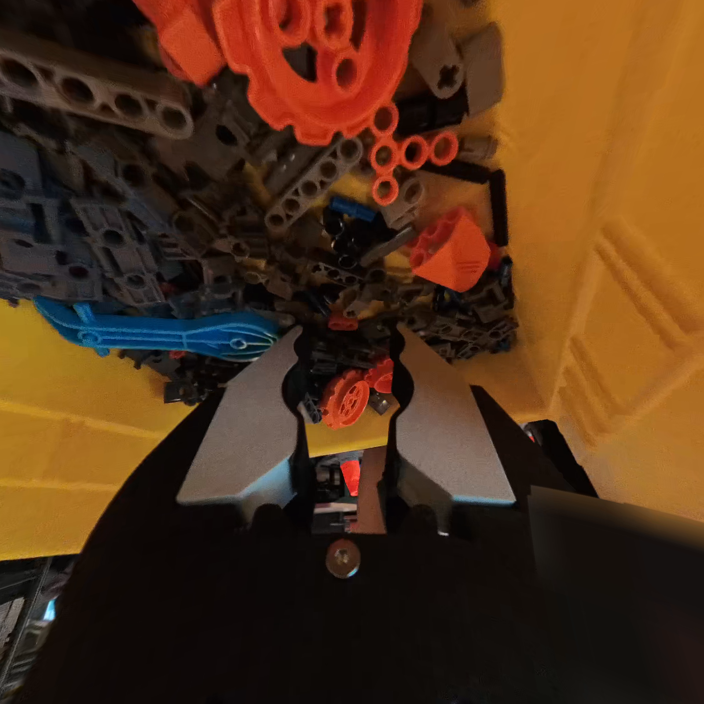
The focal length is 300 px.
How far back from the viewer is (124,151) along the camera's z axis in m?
0.072

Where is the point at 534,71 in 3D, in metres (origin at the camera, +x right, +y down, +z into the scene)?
(0.036, -0.055, 0.058)

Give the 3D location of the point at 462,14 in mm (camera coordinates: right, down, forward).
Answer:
(24, -73, 64)

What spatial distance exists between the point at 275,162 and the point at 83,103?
41 mm

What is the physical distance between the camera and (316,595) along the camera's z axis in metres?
0.046

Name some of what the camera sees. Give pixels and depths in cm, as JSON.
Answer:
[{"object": "small orange toothed plastic wheel", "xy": [346, 404], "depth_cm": 18.1}, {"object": "yellow plastic bin", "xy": [609, 190], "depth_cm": 5.1}]

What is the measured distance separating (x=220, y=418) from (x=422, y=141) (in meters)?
0.092

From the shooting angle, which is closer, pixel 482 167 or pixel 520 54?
pixel 520 54

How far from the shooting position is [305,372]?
10.7 centimetres

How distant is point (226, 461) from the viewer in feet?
0.232

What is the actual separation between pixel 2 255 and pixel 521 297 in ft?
0.588

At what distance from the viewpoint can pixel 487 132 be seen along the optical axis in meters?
0.084

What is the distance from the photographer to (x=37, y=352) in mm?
122

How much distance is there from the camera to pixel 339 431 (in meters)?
0.219

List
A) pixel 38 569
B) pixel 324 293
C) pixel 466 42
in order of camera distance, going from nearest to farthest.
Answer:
pixel 466 42
pixel 324 293
pixel 38 569

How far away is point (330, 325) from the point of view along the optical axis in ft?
0.490

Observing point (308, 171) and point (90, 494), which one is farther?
point (90, 494)

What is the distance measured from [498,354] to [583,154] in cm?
14.7
